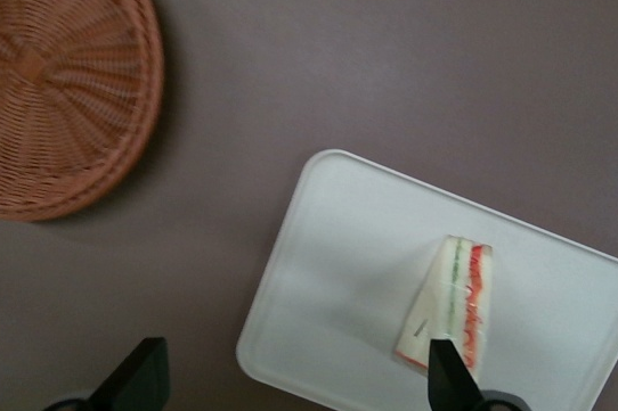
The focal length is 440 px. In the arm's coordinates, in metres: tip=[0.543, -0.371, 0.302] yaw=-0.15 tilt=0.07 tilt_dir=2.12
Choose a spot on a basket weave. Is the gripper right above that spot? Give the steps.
Basket weave: at (64, 46)
Where the gripper would land: (334, 220)
Gap right in the picture ≈ -0.264 m
Gap up in the picture ≈ 0.177 m
Picture right, in the arm's axes = (cos(yaw), sin(yaw)) = (cos(-0.15), sin(-0.15)) = (0.989, -0.149)
Picture up, in the arm's axes = (-sin(yaw), cos(yaw)) = (0.149, 0.989)
Move = gap right × picture right + gap up × picture up = -0.264 × (0.989, -0.149) + 0.177 × (0.149, 0.989) = (-0.235, 0.214) m
New position = tip + move = (0.543, -0.371) + (-0.235, 0.214) = (0.308, -0.157) m
Distance to move = √((-0.235)² + 0.214²) = 0.318 m
Lined up (within 0.02 m)? 0.318 ≥ 0.02, so no
